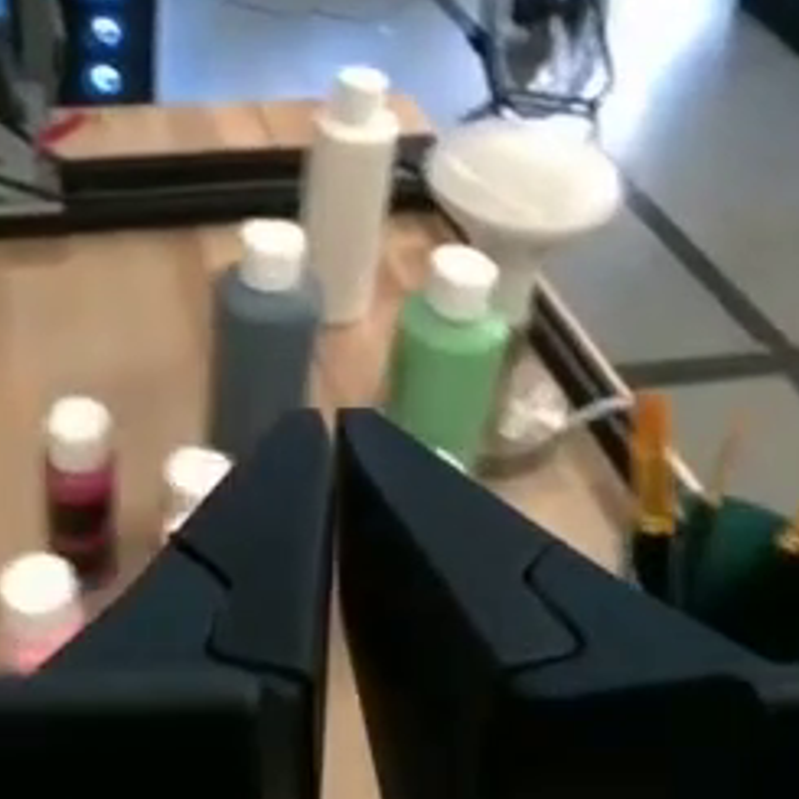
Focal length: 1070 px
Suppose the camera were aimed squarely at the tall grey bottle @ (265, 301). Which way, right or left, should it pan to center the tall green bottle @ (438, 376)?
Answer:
right
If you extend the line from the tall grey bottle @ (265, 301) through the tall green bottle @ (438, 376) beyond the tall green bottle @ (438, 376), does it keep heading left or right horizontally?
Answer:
right
